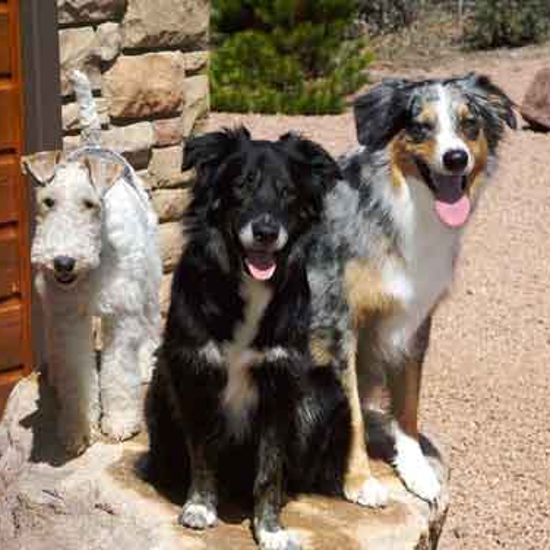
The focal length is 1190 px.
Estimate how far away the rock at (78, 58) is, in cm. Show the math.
Edge pixels: (69, 28), (71, 95)
True size: about 28.6 cm
Size in the image = sqrt((71 - 69)^2 + (95 - 28)^2) = 67 px
Distance = focal length * true size / size in the image = 1190 * 28.6 / 67 = 508.0 cm
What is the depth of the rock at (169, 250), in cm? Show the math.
Edge pixels: (165, 222), (171, 270)
True size: about 23.2 cm
Size in the image = sqrt((171 - 165)^2 + (270 - 222)^2) = 48 px
Distance = focal length * true size / size in the image = 1190 * 23.2 / 48 = 575.2 cm
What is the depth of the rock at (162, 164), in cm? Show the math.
Edge pixels: (139, 172), (190, 172)
True size: about 23.9 cm
Size in the image = 190 - 139 = 51 px
Distance = focal length * true size / size in the image = 1190 * 23.9 / 51 = 557.7 cm
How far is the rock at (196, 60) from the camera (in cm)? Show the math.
Edge pixels: (183, 62), (209, 62)
True size: about 12.2 cm
Size in the image = 209 - 183 = 26 px
Distance = focal length * true size / size in the image = 1190 * 12.2 / 26 = 558.4 cm
